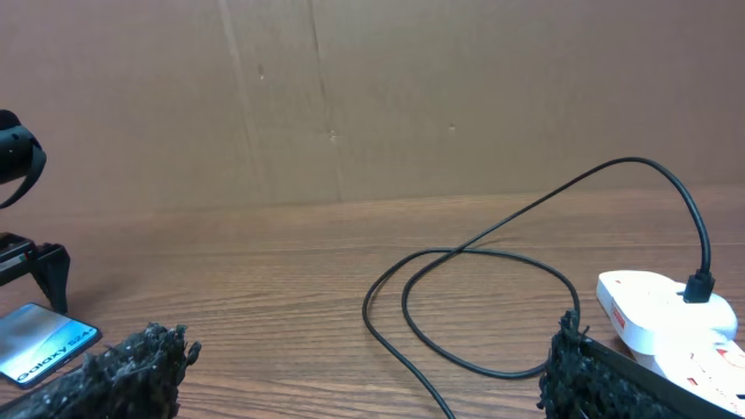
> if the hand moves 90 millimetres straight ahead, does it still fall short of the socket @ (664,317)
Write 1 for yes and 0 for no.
1
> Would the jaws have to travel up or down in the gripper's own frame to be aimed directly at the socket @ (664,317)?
down
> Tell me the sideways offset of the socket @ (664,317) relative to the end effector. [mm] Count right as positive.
211
